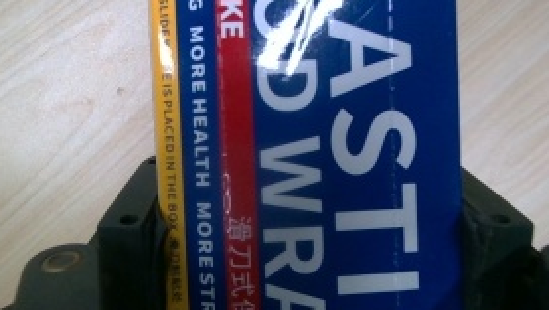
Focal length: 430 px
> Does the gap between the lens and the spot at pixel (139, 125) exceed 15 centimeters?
yes
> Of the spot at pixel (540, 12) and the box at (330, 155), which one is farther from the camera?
the spot at pixel (540, 12)
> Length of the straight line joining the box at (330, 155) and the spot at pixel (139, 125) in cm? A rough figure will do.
14 centimeters
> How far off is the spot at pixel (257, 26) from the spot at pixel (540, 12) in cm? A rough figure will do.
22 centimeters
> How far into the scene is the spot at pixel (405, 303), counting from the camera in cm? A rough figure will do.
8 centimeters
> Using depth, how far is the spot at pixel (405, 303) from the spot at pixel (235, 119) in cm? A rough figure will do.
5 centimeters
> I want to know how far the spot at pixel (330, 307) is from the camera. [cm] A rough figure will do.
8 centimeters
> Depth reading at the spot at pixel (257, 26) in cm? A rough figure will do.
8 centimeters
